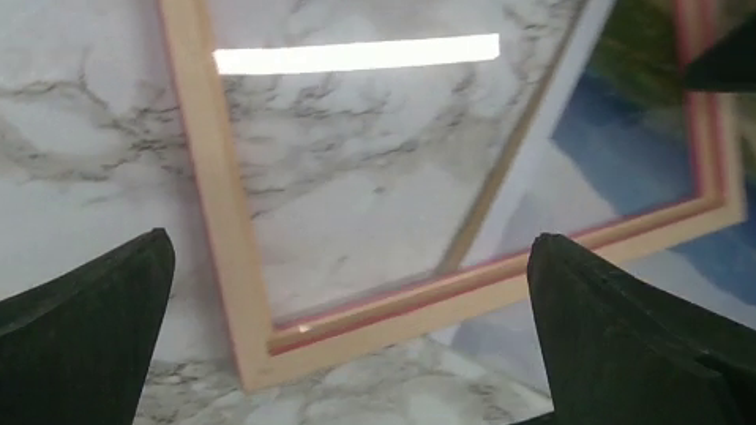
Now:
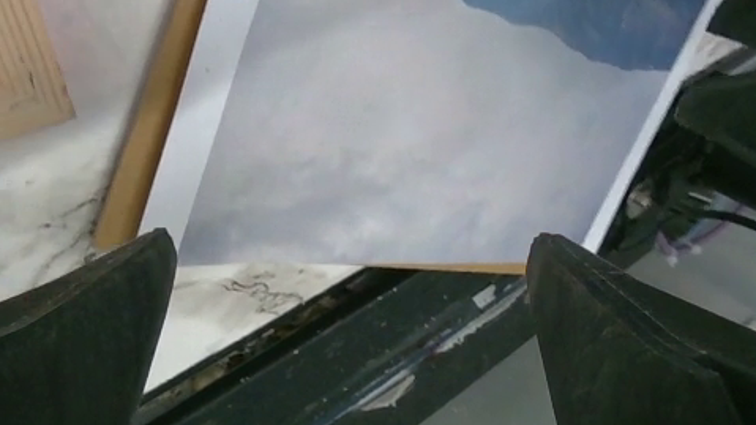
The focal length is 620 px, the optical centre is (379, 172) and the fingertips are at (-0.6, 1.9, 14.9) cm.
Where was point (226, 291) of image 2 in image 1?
[469, 391]
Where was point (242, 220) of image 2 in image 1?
[492, 332]
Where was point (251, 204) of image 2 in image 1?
[500, 323]
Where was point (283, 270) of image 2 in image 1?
[505, 388]
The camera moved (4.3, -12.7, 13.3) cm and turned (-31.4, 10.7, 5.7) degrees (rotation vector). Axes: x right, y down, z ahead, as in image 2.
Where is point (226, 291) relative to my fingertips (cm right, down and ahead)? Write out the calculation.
Same point in image 1: (469, 391)
Lens distortion: small
Without the rotation = (469, 391) rotated by (31.4, -10.7, -5.7) degrees = (352, 36)
Parallax in y = 36 − 291 = -255 px
Pixels from centre = 36 − 172 = -136 px
Depth = (focal length × move down − pixels from centre × move ahead) ÷ parallax = (620 × (-12.7) − (-136) × 13.3) ÷ (-255) = (-7874 − (-1808.8)) ÷ (-255) = -6065.2 ÷ (-255) = 23.8 cm
Right of the camera = (x − centre x) × depth ÷ focal length = (226 − 379) × 23.8 ÷ 620 = -5.9 cm
Down from the camera = (y − centre y) × depth ÷ focal length = (291 − 172) × 23.8 ÷ 620 = 4.6 cm
Offset = (right, down, depth) − fingertips = (-5.9, 4.6, 23.8) − (-0.6, 1.9, 14.9) = (-5.3, 2.7, 8.9) cm
If I closed now, would that point be between the fingertips? no
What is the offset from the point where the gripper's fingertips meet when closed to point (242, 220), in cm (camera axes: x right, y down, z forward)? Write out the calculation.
Same point in image 1: (492, 332)
Lens distortion: small
Without the rotation = (492, 332) rotated by (31.4, -10.7, -5.7) degrees = (371, -23)
Parallax in y = -23 − 220 = -243 px
Pixels from centre = -23 − 172 = -195 px
Depth = (focal length × move down − pixels from centre × move ahead) ÷ parallax = (620 × (-12.7) − (-195) × 13.3) ÷ (-243) = (-7874 − (-2593.5)) ÷ (-243) = -5280.5 ÷ (-243) = 21.7 cm
Right of the camera = (x − centre x) × depth ÷ focal length = (242 − 379) × 21.7 ÷ 620 = -4.8 cm
Down from the camera = (y − centre y) × depth ÷ focal length = (220 − 172) × 21.7 ÷ 620 = 1.7 cm
Offset = (right, down, depth) − fingertips = (-4.8, 1.7, 21.7) − (-0.6, 1.9, 14.9) = (-4.2, -0.2, 6.8) cm
If I closed now, would that point be between the fingertips? no
